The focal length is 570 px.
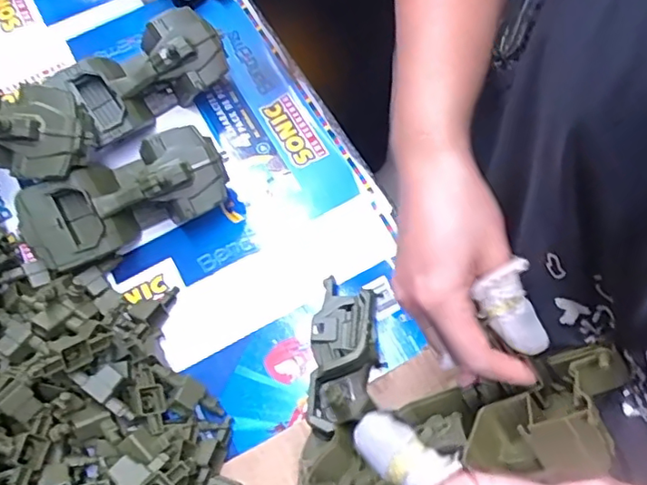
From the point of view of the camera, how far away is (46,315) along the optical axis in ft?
1.573

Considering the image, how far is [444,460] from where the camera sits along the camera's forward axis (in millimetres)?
275

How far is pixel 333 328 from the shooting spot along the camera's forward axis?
0.478 metres

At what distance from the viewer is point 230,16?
2.204 ft

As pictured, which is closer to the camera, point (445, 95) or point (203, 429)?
point (445, 95)

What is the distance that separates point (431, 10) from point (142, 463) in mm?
358

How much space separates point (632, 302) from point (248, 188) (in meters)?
0.411

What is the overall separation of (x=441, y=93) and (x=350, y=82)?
0.844m

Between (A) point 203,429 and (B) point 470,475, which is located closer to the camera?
(B) point 470,475

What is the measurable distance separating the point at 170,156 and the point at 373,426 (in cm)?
32.3

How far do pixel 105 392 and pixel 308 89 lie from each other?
350 millimetres

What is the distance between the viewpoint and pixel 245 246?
54.7cm

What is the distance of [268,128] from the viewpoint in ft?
1.957

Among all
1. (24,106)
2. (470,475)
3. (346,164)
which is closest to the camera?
(470,475)

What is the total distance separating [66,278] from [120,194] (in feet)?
0.279

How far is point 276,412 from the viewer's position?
1.583 ft

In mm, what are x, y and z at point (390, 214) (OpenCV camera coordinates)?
(64, -27, 541)

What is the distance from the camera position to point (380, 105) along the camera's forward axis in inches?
46.08

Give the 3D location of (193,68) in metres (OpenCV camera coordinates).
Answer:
(-0.125, -0.169, 0.571)

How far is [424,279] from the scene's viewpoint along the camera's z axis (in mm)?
275

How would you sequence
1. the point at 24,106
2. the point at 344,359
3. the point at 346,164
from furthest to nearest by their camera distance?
1. the point at 346,164
2. the point at 24,106
3. the point at 344,359

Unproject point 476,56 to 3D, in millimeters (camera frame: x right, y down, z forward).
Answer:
(80, -97, 296)

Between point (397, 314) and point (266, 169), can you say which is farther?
point (266, 169)
